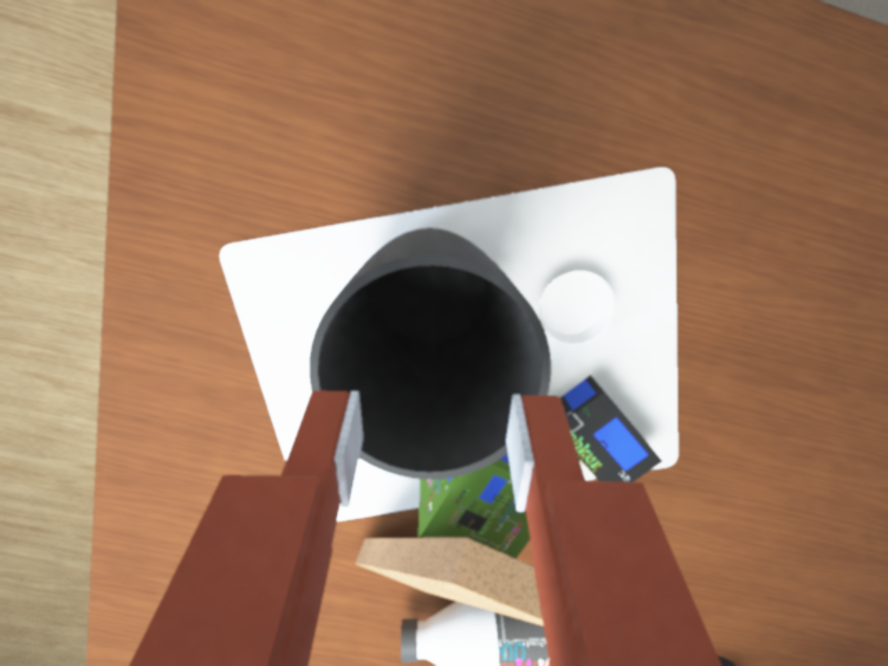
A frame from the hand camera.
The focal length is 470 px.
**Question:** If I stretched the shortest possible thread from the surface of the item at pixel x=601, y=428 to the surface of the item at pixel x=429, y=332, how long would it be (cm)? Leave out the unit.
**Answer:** 8.5

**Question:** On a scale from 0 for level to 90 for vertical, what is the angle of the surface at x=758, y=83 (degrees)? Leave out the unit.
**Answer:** 0

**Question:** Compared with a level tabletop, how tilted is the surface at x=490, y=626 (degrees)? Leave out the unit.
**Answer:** 63

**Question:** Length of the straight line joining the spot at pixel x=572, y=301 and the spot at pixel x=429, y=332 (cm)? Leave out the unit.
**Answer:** 10.2

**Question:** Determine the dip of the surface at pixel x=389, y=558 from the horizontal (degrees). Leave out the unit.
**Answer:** 90

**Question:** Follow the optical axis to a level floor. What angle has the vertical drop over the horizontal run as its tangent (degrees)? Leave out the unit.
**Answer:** 72

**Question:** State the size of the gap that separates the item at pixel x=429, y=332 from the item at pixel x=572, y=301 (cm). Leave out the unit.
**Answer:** 3.2

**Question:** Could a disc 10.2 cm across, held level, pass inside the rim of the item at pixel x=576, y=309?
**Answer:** no

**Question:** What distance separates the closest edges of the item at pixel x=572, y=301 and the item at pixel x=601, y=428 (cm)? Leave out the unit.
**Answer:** 3.1

